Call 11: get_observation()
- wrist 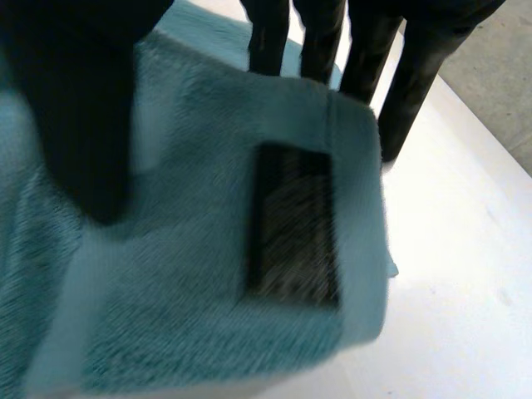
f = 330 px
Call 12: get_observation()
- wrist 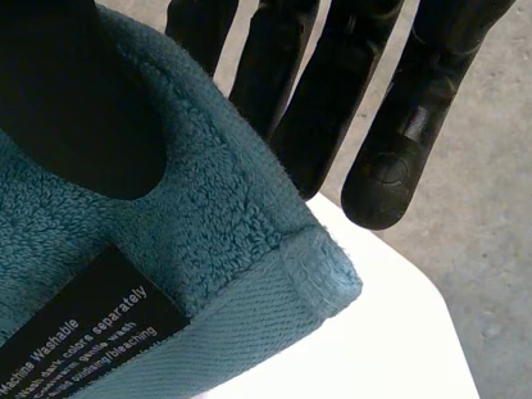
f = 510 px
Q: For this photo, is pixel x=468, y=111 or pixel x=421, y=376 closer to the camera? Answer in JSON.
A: {"answer": "pixel x=421, y=376"}
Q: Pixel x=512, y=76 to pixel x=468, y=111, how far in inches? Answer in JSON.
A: {"answer_in": 2.3}
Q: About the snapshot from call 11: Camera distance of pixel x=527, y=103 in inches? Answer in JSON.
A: {"answer_in": 21.4}
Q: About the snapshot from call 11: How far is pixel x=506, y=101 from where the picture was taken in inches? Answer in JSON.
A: {"answer_in": 22.3}
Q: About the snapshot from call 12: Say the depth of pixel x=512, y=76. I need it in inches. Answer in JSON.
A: {"answer_in": 23.8}
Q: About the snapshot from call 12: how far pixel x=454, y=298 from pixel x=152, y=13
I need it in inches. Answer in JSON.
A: {"answer_in": 21.4}
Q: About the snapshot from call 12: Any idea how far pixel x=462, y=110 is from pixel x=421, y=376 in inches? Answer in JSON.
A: {"answer_in": 12.9}
